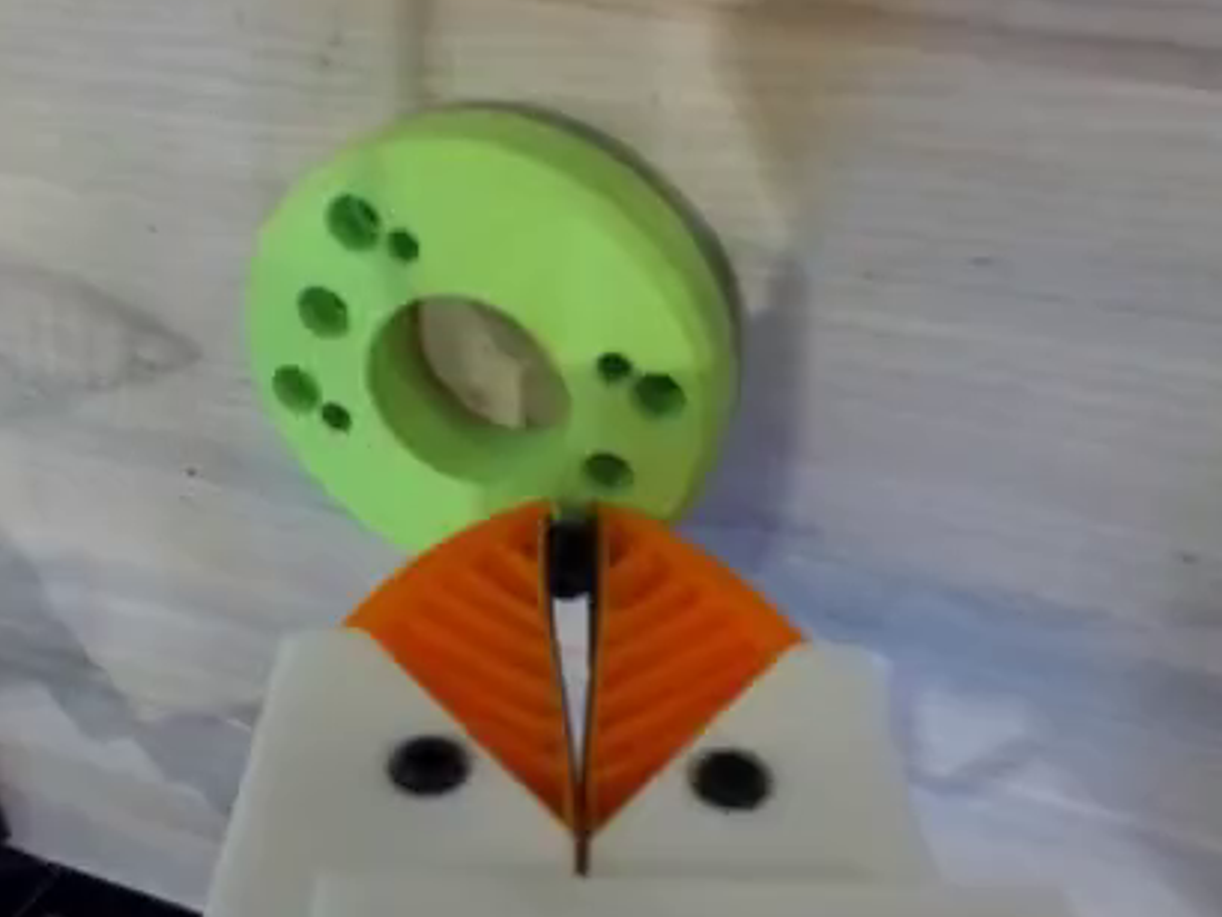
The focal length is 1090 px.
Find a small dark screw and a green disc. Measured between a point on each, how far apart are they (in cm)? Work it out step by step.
Small dark screw: pixel (428, 766), depth ~ 14.5 cm
Green disc: pixel (473, 207), depth ~ 17.2 cm
Offset across the image ~ 8.2 cm
Depth offset = 17.2 - 14.5 = 2.7 cm
Total distance = sqrt(offset across the image**2 + depth offset**2) = sqrt(8.2**2 + 2.7**2) = 8.6 cm
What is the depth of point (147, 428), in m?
0.252
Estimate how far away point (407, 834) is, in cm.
13.5
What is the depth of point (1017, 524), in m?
0.199
